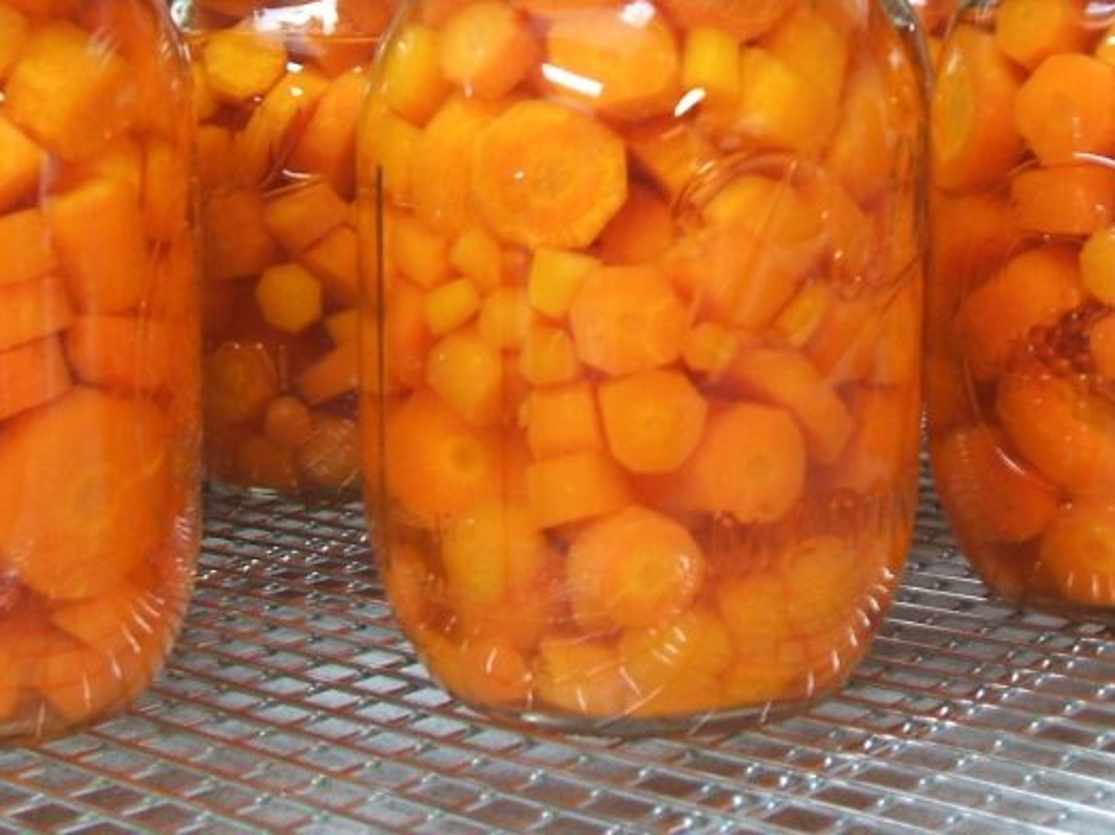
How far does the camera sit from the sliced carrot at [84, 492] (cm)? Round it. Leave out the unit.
48
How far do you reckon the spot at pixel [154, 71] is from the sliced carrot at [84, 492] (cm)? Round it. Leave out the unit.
6
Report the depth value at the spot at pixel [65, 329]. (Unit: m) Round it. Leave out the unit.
0.48
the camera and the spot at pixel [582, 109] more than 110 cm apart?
nope
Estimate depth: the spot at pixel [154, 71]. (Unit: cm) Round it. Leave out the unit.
49
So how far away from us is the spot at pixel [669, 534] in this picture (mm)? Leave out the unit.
468
